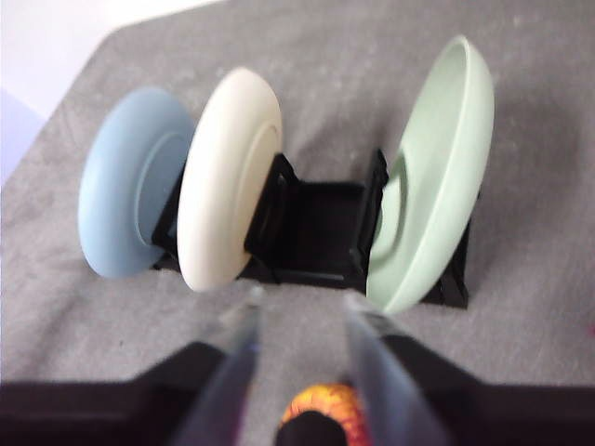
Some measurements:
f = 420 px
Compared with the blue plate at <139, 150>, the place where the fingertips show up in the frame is lower.
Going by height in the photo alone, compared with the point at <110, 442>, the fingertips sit higher.
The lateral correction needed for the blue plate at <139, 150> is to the left.
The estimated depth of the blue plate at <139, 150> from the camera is 373 mm.
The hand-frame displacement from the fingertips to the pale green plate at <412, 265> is 56 mm right, 28 mm down and 81 mm forward.
